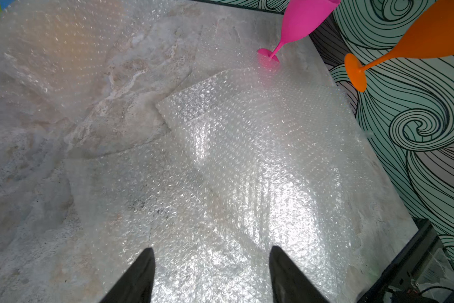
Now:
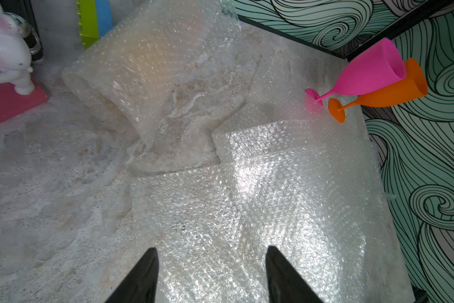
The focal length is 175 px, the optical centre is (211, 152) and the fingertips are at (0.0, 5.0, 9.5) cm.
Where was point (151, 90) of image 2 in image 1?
[62, 63]
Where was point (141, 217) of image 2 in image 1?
[87, 200]
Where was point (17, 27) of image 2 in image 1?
out of view
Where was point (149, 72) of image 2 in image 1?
[53, 43]
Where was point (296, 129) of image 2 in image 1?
[239, 77]
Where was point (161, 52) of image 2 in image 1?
[65, 23]
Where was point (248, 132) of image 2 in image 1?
[189, 91]
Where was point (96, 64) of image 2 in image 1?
out of view
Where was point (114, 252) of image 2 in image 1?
[63, 243]
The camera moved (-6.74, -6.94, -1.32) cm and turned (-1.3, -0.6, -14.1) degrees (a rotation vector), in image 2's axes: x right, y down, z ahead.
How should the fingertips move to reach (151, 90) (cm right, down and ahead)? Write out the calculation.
Match in image 1: (62, 63)
Lens distortion: small
Without the rotation = (62, 63) rotated by (1.3, 0.6, 14.1) degrees = (90, 25)
Shift in y = 25 - 90 = -65 px
Pixels from centre = 25 - 152 = -127 px
Depth = (focal length * move down - pixels from centre * move ahead) / shift = (175 * (-6.94) - (-127) * (-1.32)) / (-65) = (-1214.5 - 167.64) / (-65) = -1382.14 / (-65) = 21.3 cm
Right of the camera ~ -7.3 cm
Down from the camera ~ -7.0 cm
Offset = (right, down, depth) - fingertips = (-7.3, -7.0, 21.3) - (0.0, 5.0, 9.5) = (-7.3, -12.0, 11.8) cm
Between the fingers? no
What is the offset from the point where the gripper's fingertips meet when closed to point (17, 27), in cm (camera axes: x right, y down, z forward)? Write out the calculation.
Match in image 1: out of view, so can't triangulate
Estimated depth ~ 15.5 cm
Right of the camera ~ -17.3 cm
Down from the camera ~ -10.5 cm
Offset = (right, down, depth) - fingertips = (-17.3, -10.5, 15.5) - (0.0, 5.0, 9.5) = (-17.3, -15.5, 6.0) cm
Between the fingers? no
